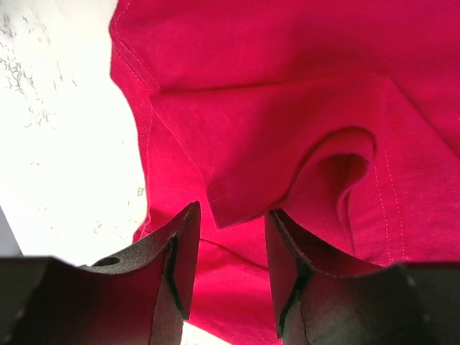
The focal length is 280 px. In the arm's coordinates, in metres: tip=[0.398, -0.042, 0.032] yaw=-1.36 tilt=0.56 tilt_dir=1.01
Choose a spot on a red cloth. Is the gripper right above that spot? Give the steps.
Red cloth: pixel (315, 109)
Where the gripper would land: (230, 208)
Gap right in the image ≈ 0.034 m
Gap up in the image ≈ 0.055 m
Image right, in the arm's axes = (cos(yaw), sin(yaw)) = (cos(-1.36), sin(-1.36)) = (0.209, -0.978)
Image up, in the arm's axes = (-sin(yaw), cos(yaw)) = (0.978, 0.209)
Move = gap right * image right + gap up * image up = 0.034 * (0.209, -0.978) + 0.055 * (0.978, 0.209) = (0.061, -0.022) m
New position = tip + move = (0.398, -0.042) + (0.061, -0.022) = (0.459, -0.064) m
Length of the move = sqrt(0.061^2 + (-0.022)^2) = 0.065 m
Lined up (within 0.02 m)? 0.065 >= 0.02, so no
